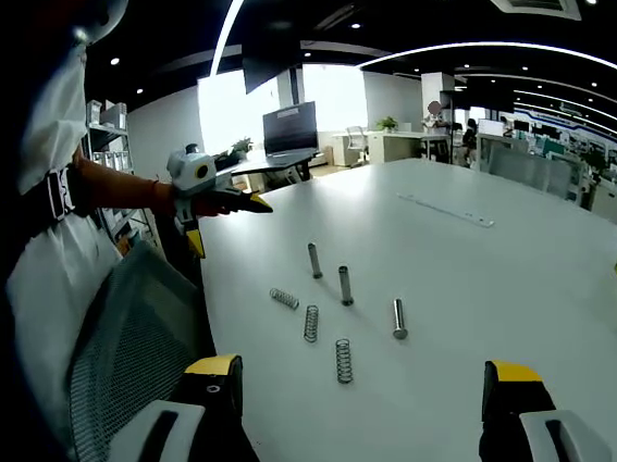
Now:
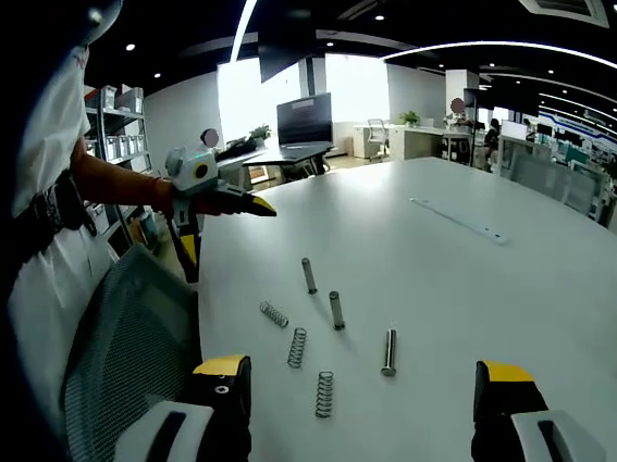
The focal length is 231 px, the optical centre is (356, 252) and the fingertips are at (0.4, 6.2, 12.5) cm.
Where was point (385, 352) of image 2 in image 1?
[394, 318]
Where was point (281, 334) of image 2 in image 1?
[293, 314]
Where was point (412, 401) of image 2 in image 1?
[426, 358]
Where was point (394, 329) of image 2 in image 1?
[399, 299]
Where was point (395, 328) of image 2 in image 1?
[400, 297]
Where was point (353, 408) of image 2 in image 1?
[371, 370]
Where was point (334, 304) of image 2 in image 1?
[343, 280]
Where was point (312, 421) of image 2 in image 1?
[335, 386]
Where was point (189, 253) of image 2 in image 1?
[196, 247]
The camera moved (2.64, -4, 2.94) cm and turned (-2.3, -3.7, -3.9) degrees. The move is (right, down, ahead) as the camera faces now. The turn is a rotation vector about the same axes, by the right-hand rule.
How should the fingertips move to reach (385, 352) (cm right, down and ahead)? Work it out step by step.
Same point in image 1: (394, 318)
Lens distortion: too large to triangulate
Estimated depth ≈ 24.5 cm
Right of the camera ≈ 3.4 cm
Down from the camera ≈ 11.4 cm
From the fingertips = (right, down, depth) − fingertips = (3.4, 11.4, 24.5) − (0.4, 6.2, 12.5) = (3.0, 5.2, 12.0) cm
Between the fingers? no
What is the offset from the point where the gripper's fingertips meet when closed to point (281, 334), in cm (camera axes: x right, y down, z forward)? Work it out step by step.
Same point in image 1: (293, 314)
Lens distortion: too large to triangulate
Estimated depth ≈ 27.7 cm
Right of the camera ≈ -9.7 cm
Down from the camera ≈ 10.6 cm
From the fingertips = (right, down, depth) − fingertips = (-9.7, 10.6, 27.7) − (0.4, 6.2, 12.5) = (-10.1, 4.4, 15.2) cm
Between the fingers? no
